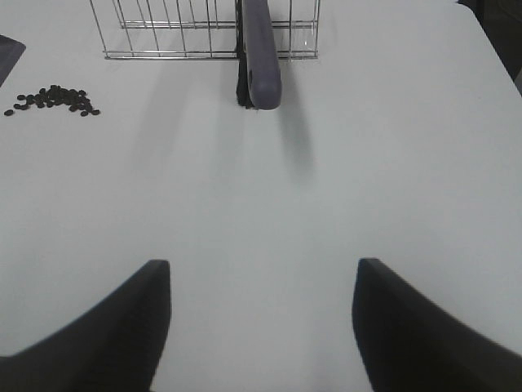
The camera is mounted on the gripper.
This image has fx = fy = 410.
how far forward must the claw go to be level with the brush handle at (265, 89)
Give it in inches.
9.5
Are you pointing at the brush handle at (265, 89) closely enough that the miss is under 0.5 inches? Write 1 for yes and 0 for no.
0
